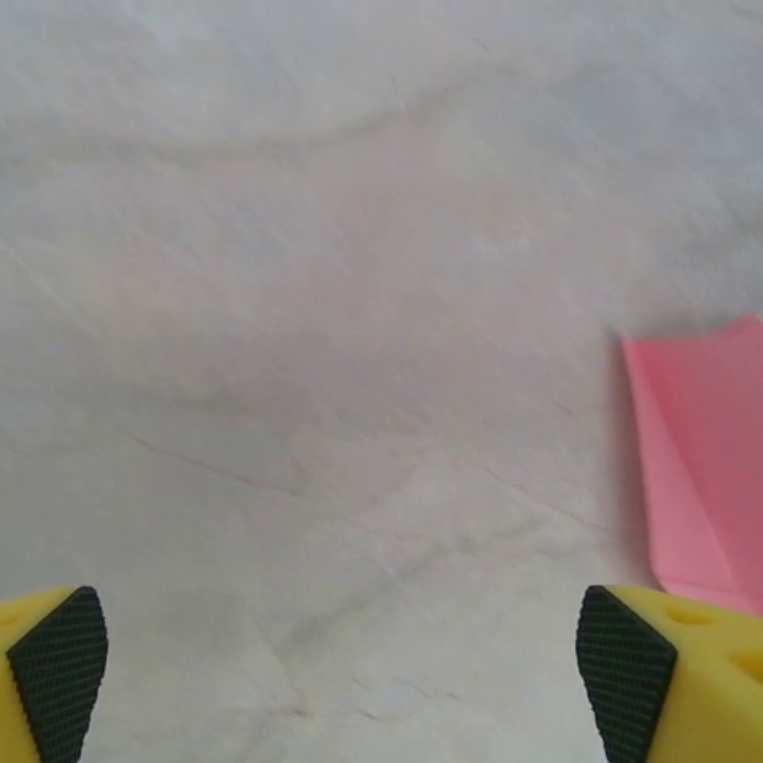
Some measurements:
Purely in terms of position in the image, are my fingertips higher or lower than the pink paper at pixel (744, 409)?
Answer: lower
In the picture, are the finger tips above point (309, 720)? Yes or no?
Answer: yes
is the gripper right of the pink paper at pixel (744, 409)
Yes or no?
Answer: no
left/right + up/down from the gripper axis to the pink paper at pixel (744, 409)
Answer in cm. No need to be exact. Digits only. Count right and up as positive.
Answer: [15, -4]
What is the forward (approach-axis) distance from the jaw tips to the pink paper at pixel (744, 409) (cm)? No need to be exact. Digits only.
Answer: 14
